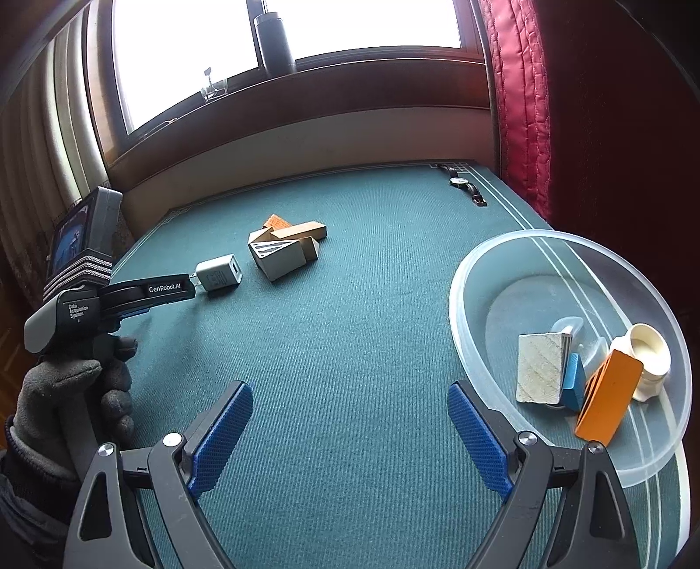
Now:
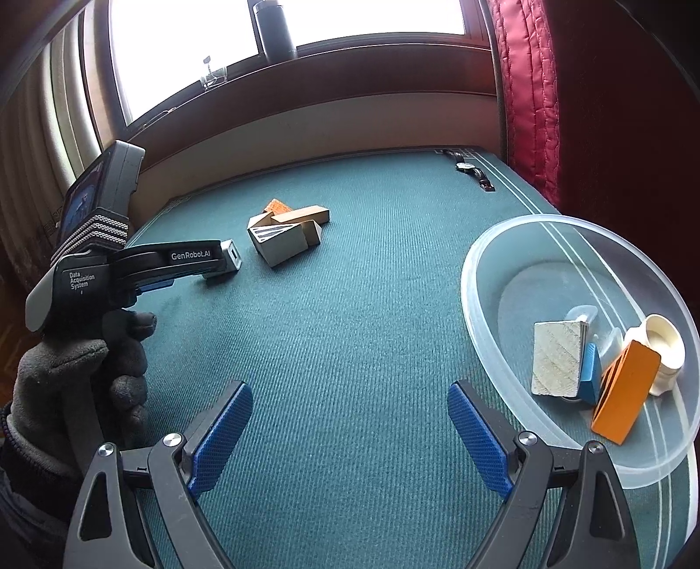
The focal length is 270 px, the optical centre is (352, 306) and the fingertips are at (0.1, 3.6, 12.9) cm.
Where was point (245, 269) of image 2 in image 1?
[245, 283]
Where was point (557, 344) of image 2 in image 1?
[540, 355]
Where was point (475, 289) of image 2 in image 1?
[462, 304]
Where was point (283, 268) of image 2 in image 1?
[282, 282]
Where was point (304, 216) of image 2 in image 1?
[302, 232]
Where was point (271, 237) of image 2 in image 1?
[271, 253]
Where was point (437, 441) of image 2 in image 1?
[427, 445]
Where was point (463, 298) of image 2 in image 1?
[451, 313]
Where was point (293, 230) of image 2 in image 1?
[292, 247]
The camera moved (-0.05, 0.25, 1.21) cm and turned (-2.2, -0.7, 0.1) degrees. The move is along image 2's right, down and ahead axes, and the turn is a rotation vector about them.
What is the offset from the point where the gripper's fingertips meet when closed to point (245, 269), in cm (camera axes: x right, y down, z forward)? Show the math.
In image 1: (245, 283)
Lens distortion: small
With the camera's turn undone = (245, 283) rotated by (2.2, 0.7, -0.1) degrees = (248, 273)
Disparity in y = 273 - 269 = 4 px, too small to triangulate
Depth ≈ 25.1 cm
Right of the camera ≈ -10.6 cm
Down from the camera ≈ -3.7 cm
From the fingertips = (right, down, depth) - fingertips = (-10.6, -3.7, 25.1) - (0.1, 3.6, 12.9) = (-10.7, -7.3, 12.2) cm
Is that point where the fingertips would close? no
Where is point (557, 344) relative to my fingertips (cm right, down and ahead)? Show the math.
In image 1: (540, 355)
Lens distortion: too large to triangulate
Depth ≈ 11.4 cm
Right of the camera ≈ 11.1 cm
Down from the camera ≈ 2.0 cm
From the fingertips = (right, down, depth) - fingertips = (11.1, 2.0, 11.4) - (0.1, 3.6, 12.9) = (11.0, -1.6, -1.5) cm
Is that point where the fingertips would close? no
